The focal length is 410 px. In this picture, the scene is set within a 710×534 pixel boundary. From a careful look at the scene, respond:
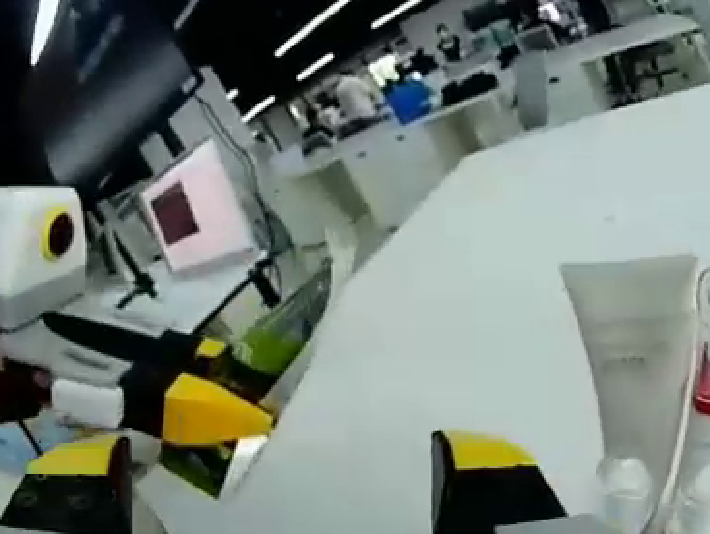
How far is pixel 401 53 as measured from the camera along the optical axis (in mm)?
4983

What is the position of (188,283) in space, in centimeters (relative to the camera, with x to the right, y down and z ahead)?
(-36.4, 3.7, 85.1)

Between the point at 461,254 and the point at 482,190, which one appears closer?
the point at 461,254

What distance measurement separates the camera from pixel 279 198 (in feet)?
13.028

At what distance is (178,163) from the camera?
762mm

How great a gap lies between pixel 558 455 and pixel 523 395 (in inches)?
3.14

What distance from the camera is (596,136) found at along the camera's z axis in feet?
2.569

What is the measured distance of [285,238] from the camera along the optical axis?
425.9 centimetres

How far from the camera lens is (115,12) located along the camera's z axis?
19.83 inches

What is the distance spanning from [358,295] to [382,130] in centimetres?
277.3

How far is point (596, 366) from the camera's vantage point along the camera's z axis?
0.157 metres

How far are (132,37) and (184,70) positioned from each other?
13.7 centimetres

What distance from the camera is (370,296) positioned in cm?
69.8

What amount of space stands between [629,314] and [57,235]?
0.258 meters

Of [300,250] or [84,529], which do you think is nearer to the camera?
[84,529]

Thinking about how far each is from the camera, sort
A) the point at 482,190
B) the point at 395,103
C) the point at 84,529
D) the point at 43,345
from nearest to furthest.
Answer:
the point at 84,529 < the point at 43,345 < the point at 482,190 < the point at 395,103

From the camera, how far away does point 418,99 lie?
2683 mm

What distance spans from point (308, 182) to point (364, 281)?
332.9cm

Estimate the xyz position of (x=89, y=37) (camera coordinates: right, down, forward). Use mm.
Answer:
(-465, -429, 549)

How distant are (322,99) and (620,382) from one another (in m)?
5.621

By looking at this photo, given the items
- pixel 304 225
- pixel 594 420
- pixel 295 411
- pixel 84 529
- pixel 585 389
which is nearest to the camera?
pixel 84 529

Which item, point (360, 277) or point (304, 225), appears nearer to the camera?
point (360, 277)

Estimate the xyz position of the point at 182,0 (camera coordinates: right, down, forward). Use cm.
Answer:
(-139.1, -234.6, 280.1)
